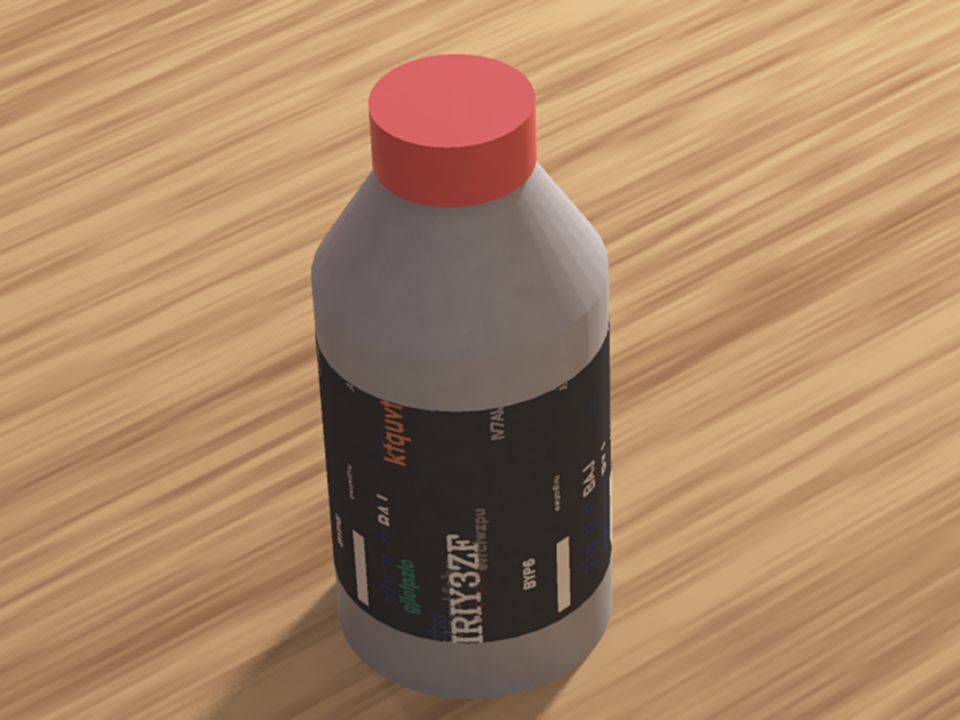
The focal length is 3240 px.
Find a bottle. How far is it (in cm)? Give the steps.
Position in the image: (465, 393)
Endpoints: (319, 379), (609, 373)
Size in the image = √((609 − 319)² + (379 − 373)²) = 290 px
Physical size ≈ 5.4 cm
Distance = focal length × physical size ÷ size in the image = 3240 × 5.4 ÷ 290 = 60.3 cm
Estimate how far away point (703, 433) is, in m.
0.695
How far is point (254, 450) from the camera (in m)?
0.695
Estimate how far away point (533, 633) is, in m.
0.626
